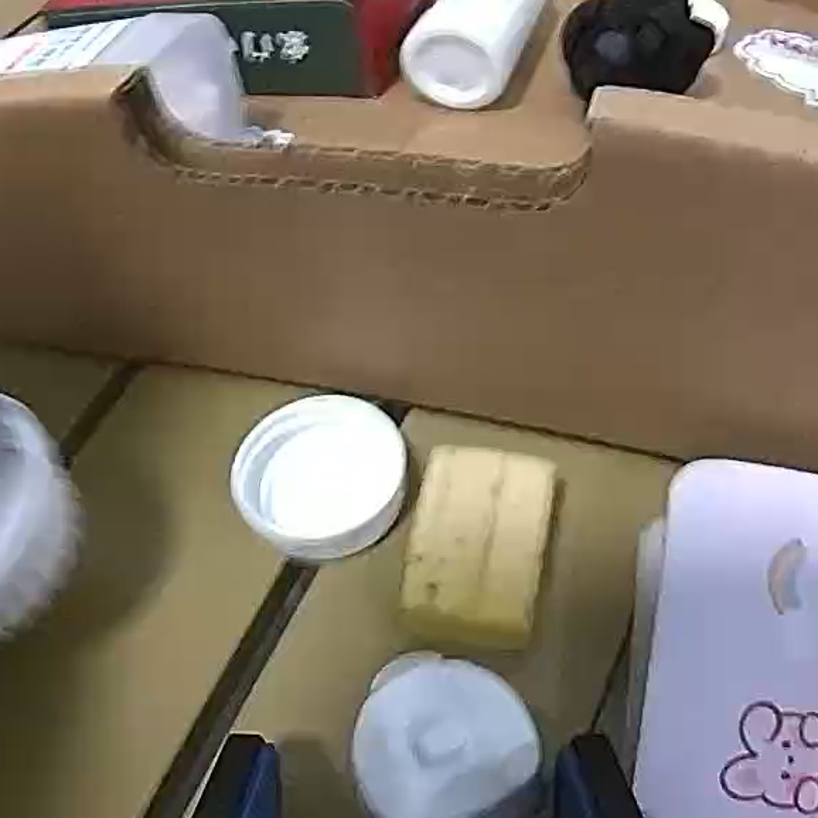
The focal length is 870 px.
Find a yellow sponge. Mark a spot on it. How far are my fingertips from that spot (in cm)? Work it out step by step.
Where the fingertips would meet: pixel (426, 773), depth ≈ 12.9 cm
Yellow sponge: pixel (479, 544), depth ≈ 13.4 cm
Forward = object depth - fingertip depth = 13.4 - 12.9 = 0.5 cm
Right of the fingertips ≈ 0.8 cm
Down from the fingertips ≈ -3.5 cm
Straight-line distance = sqrt(forward^2 + right^2 + down^2) = sqrt(0.5^2 + 0.8^2 + (-3.5)^2) = 3.6 cm
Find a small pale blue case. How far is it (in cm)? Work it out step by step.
Pixel: (445, 747)
Edges: (353, 787), (527, 707)
Span in the image = sqrt((527 - 353)^2 + (787 - 707)^2) = 192 px
Real span ≈ 2.7 cm
Depth = focal length * real span / span in the image = 870 * 2.7 / 192 = 12.2 cm
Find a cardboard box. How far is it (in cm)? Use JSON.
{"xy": [575, 279], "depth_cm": 11.8}
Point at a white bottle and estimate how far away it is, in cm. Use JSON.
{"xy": [483, 12], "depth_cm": 19.0}
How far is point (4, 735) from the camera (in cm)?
13.4
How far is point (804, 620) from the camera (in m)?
0.115
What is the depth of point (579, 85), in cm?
19.5
